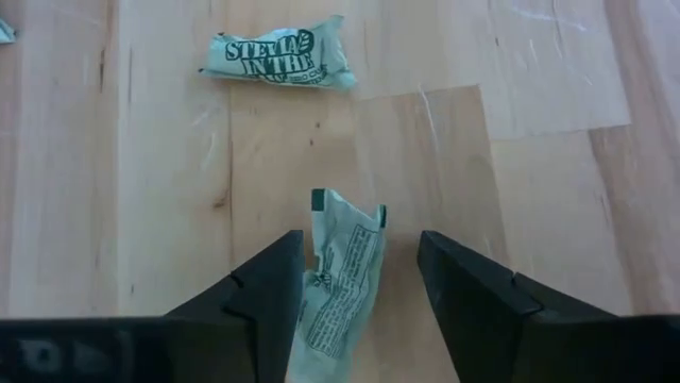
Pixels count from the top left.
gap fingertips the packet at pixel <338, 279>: 1.9 cm
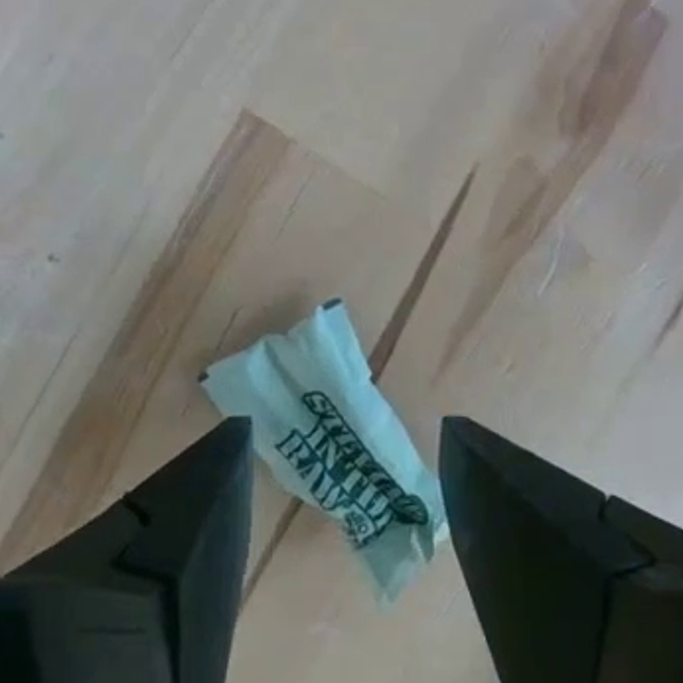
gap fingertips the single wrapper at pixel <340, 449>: 0.8 cm
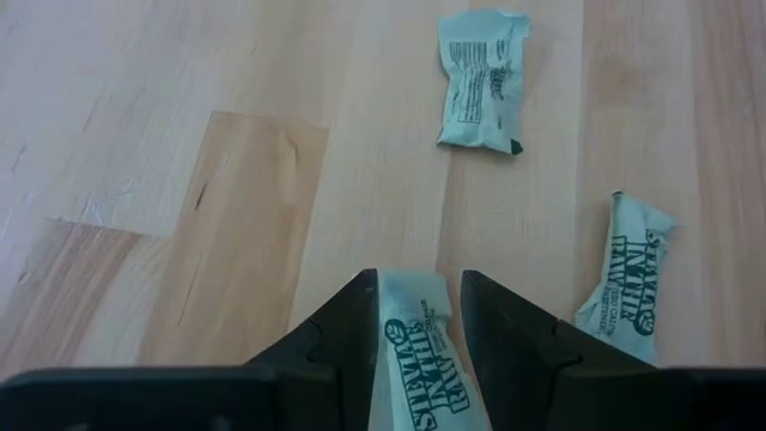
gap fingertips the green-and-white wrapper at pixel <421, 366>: 2.5 cm
